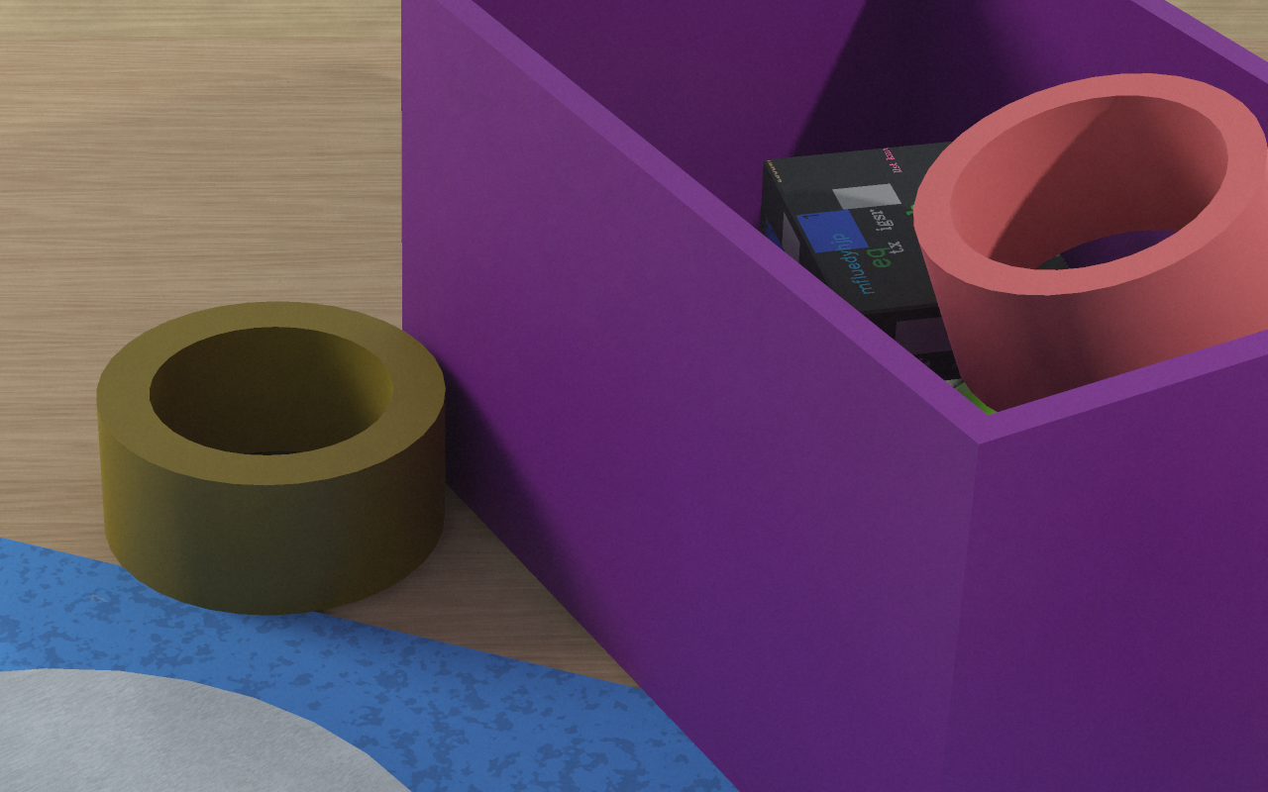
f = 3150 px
Prompt: Checking: how far is the spot at pixel column 9, row 273 from my camera right now?
A) 215.2 centimeters
B) 114.2 centimeters
C) 764.8 centimeters
D) 405.7 centimeters
Response: B) 114.2 centimeters

Prompt: Of the spot at pixel column 389, row 64 and the spot at pixel column 902, row 699, which one is farther from the camera?
A) the spot at pixel column 389, row 64
B) the spot at pixel column 902, row 699
Response: A) the spot at pixel column 389, row 64

Prompt: Estimate the camera's range to the spot at pixel column 1257, row 99.
A) 20.7 centimeters
B) 195.7 centimeters
C) 43.8 centimeters
D) 92.6 centimeters
Response: D) 92.6 centimeters

Prompt: The spot at pixel column 9, row 273 from the spot at pixel column 1257, row 99, distance?
A) 99.9 centimeters
B) 21.6 centimeters
C) 46.4 centimeters
Response: C) 46.4 centimeters

Prompt: Work out how far the spot at pixel column 348, row 128 is from the camera's viewpoint.
A) 394.0 centimeters
B) 221.7 centimeters
C) 124.8 centimeters
Response: C) 124.8 centimeters

Prompt: Is distance camera to the spot at pixel column 980, row 379 smaller than 40 centimeters?
A) Yes
B) No
Response: B) No

Prompt: Report the depth value at the spot at pixel column 952, row 513.
A) 145.2 centimeters
B) 76.7 centimeters
Response: B) 76.7 centimeters

Prompt: How far is it from the spot at pixel column 980, row 379 over to the spot at pixel column 348, row 128?
A) 45.1 centimeters
B) 29.6 centimeters
Response: A) 45.1 centimeters

